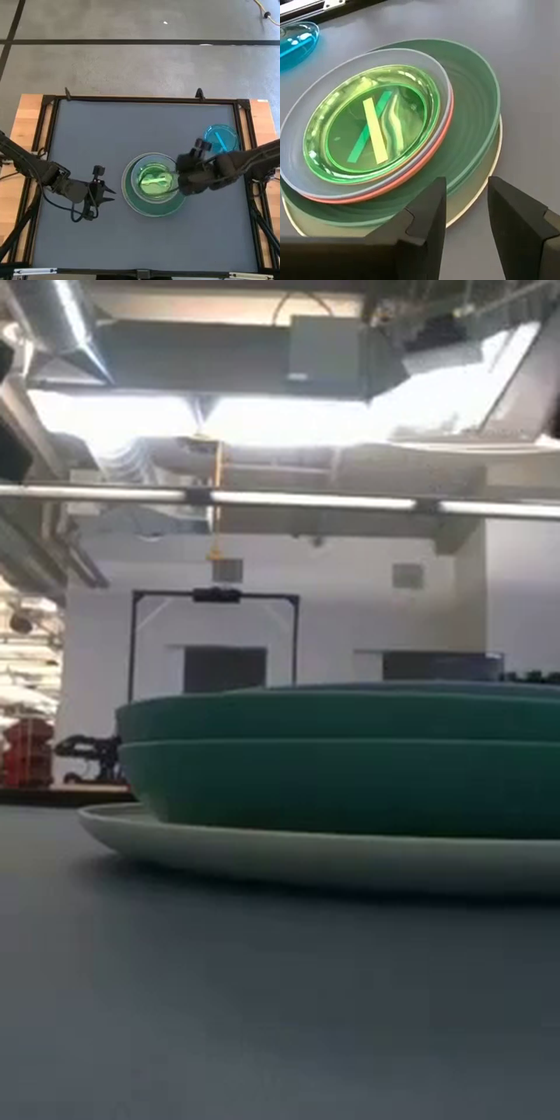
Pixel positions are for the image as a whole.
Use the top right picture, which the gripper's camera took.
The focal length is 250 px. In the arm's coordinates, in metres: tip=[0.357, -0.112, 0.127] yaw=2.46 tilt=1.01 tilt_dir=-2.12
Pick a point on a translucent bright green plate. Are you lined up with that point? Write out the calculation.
Translucent bright green plate: pixel (374, 125)
Going straight down, the gripper lands at: (488, 258)
Offset right in the picture ~ -0.110 m
Offset up in the picture ~ 0.135 m
Picture right, in the arm's axes = (cos(yaw), sin(yaw)) = (cos(2.46), sin(2.46)) = (-0.777, 0.630)
Picture up, in the arm's axes = (-sin(yaw), cos(yaw)) = (-0.630, -0.777)
Move = offset right * picture right + offset up * picture up = -0.110 * (-0.777, 0.630) + 0.135 * (-0.630, -0.777) = (0.000, -0.174) m
New position = tip + move = (0.357, -0.112) + (0.000, -0.174) = (0.357, -0.286) m
Length of the move = sqrt(0.000**2 + (-0.174)**2) = 0.174 m
Lined up (within 0.02 m)? 0.174 >= 0.02, so no
